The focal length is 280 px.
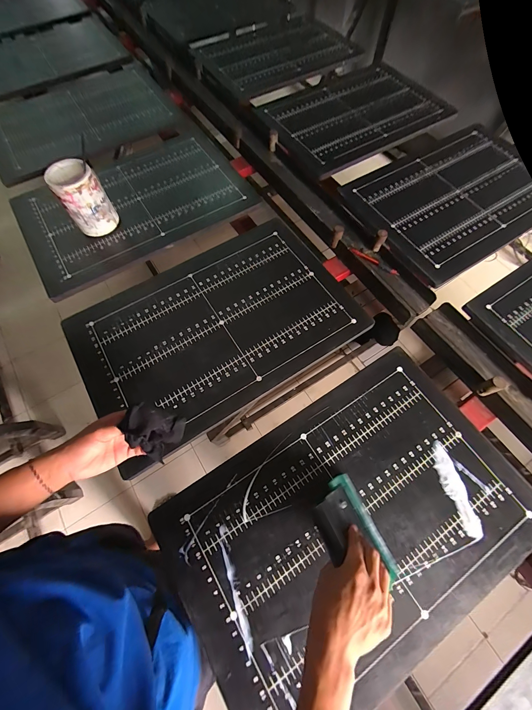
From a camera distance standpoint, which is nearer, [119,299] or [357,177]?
[119,299]

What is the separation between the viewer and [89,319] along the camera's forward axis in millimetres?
678

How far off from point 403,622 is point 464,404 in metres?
0.401

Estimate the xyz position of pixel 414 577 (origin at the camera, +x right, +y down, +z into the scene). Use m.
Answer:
(0.243, 0.364, 0.461)

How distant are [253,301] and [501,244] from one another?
0.685 metres

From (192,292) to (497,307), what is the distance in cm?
72.4

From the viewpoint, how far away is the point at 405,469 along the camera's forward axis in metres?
0.522

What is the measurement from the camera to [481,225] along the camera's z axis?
30.39 inches

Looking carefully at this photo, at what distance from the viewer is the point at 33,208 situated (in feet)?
2.754

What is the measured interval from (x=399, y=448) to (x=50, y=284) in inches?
35.08

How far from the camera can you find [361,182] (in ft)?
2.754

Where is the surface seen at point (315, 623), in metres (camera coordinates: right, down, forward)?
(0.060, 0.326, 0.342)

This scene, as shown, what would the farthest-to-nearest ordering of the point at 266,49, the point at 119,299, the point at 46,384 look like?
the point at 46,384
the point at 266,49
the point at 119,299

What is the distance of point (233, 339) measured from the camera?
625mm

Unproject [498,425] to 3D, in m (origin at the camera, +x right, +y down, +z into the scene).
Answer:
(1.103, 0.333, 1.337)

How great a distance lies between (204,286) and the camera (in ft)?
2.256

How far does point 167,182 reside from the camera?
2.744ft

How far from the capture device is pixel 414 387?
583 mm

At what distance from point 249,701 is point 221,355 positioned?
54.1 centimetres

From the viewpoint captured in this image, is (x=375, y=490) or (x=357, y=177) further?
(x=357, y=177)

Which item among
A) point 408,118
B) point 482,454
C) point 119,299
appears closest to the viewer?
point 482,454

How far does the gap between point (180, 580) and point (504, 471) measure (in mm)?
606

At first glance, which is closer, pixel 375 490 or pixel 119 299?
pixel 375 490
